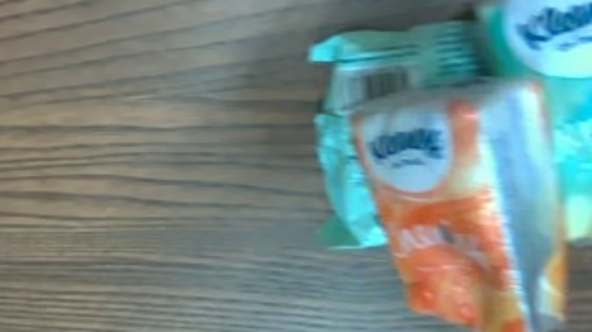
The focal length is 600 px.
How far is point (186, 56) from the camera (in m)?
0.23
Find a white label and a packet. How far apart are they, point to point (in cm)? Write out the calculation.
White label: at (585, 26), depth ≈ 14.5 cm
Packet: at (453, 143), depth ≈ 15.4 cm
Offset across the image ≈ 4.0 cm
Depth offset = 15.4 - 14.5 = 0.9 cm
Distance = sqrt(offset across the image^2 + depth offset^2) = sqrt(4.0^2 + 0.9^2) = 4.1 cm
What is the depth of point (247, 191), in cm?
24.7
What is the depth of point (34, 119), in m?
0.26
